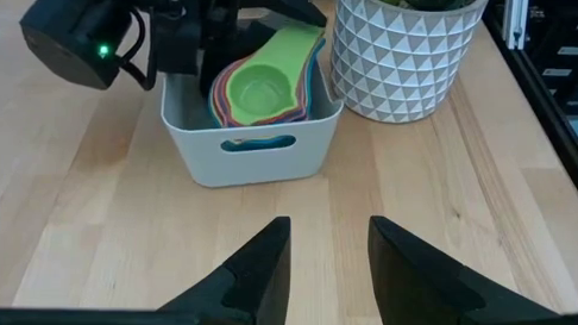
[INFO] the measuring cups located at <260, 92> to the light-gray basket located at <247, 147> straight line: 4.7 cm
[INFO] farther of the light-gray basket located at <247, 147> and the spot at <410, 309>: the light-gray basket located at <247, 147>
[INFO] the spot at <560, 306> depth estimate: 28.7 cm
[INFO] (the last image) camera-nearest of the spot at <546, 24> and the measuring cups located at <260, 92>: the measuring cups located at <260, 92>
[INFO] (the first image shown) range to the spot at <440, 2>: 31.1 cm
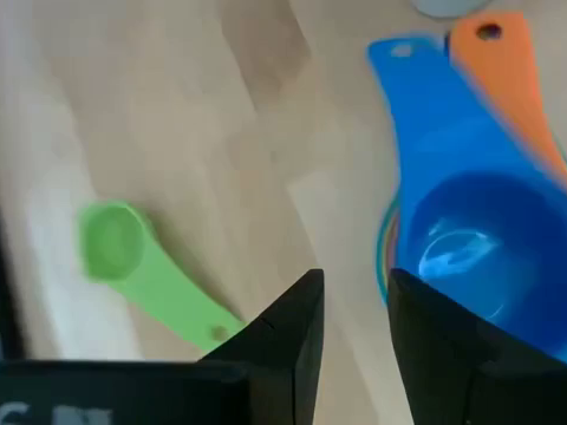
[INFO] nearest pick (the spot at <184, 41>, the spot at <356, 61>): the spot at <356, 61>
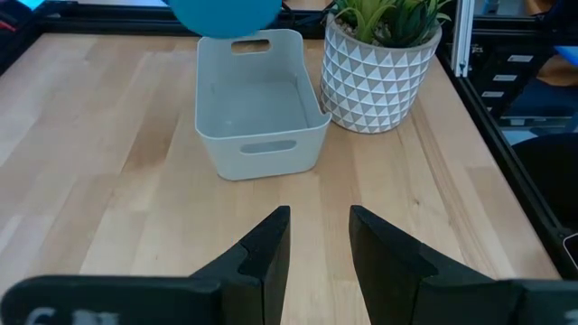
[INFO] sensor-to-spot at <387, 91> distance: 33.9 cm
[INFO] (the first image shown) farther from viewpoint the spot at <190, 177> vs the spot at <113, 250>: the spot at <190, 177>
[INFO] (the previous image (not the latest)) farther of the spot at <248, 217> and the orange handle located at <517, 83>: the spot at <248, 217>
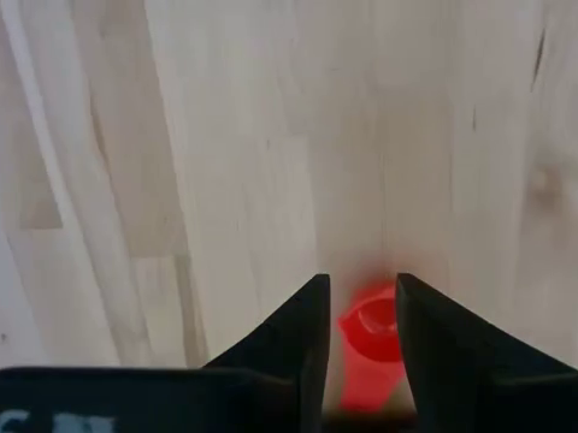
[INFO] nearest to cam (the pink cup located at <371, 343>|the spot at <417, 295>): the spot at <417, 295>
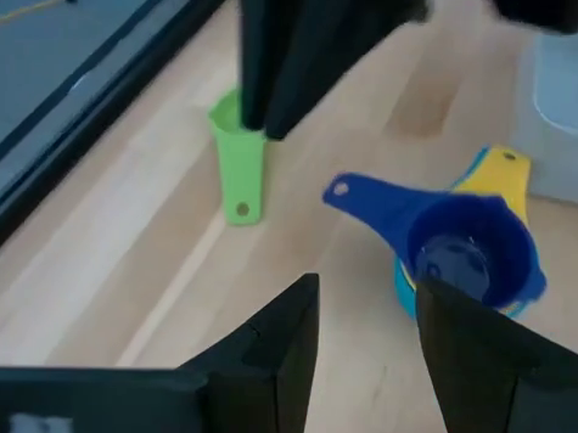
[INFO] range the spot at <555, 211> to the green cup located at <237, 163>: 25.7 cm
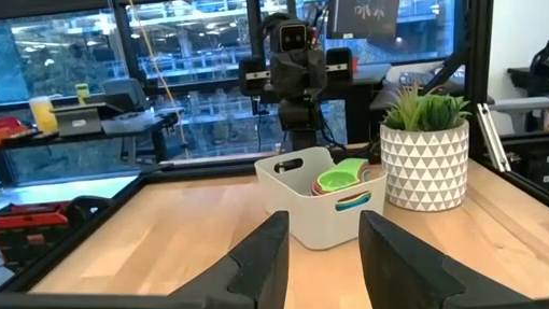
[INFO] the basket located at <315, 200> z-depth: 42.9 cm
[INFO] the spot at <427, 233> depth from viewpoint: 46.2 cm
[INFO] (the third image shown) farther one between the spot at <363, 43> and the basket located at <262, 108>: the basket located at <262, 108>
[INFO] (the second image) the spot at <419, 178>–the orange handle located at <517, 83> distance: 5.2 cm
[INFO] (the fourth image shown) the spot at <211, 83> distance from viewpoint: 25.4 cm
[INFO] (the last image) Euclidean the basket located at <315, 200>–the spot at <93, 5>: 353.2 cm
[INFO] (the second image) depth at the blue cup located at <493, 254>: 14.1 cm
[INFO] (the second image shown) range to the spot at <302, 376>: 6.5 cm
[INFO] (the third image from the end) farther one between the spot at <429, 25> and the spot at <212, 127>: the spot at <212, 127>
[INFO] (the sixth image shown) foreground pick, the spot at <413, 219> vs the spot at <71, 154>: the spot at <413, 219>
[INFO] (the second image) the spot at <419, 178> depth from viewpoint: 13.9 cm
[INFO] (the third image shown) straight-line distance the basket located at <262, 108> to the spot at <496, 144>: 32.5 cm
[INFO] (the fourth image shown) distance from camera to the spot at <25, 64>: 26.8 cm
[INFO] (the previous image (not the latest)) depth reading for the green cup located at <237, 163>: 33.0 cm
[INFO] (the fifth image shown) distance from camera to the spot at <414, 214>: 22.0 cm
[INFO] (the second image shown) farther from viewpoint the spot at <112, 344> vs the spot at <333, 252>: the spot at <112, 344>
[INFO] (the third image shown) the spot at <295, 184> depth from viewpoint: 34.5 cm
